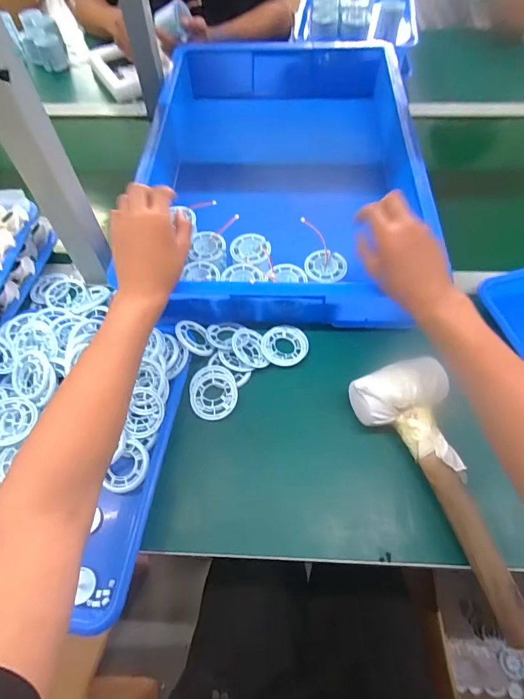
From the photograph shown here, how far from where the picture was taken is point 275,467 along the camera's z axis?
1.506 ft

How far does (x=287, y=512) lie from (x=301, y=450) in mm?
69

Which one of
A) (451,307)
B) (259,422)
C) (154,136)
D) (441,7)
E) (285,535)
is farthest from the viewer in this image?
(441,7)

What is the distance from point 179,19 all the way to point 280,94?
0.750ft

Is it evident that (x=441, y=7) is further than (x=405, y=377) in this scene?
Yes

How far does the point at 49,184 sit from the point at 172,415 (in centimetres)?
29.3

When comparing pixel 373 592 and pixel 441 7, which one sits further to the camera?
pixel 441 7

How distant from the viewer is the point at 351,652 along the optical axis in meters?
0.512

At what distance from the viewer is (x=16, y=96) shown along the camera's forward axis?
374 mm

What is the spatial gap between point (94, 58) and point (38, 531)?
979 mm

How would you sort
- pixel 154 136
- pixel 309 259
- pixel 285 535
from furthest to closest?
1. pixel 154 136
2. pixel 309 259
3. pixel 285 535

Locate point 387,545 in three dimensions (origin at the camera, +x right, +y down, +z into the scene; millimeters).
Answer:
(130, 202, 413)

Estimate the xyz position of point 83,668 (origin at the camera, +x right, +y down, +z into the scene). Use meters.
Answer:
(-0.284, 0.507, 0.637)

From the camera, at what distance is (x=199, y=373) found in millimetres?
511

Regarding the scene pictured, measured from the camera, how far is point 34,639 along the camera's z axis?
0.222m

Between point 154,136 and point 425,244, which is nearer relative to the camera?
point 425,244

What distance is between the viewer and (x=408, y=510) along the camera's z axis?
42.9 cm

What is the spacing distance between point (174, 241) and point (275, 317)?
174mm

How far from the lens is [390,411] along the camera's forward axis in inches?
17.28

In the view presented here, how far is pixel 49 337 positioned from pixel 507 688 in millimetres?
1204

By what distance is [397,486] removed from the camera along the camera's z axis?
43.8cm

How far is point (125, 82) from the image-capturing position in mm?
829

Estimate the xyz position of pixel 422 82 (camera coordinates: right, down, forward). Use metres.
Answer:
(0.460, -0.764, 1.146)
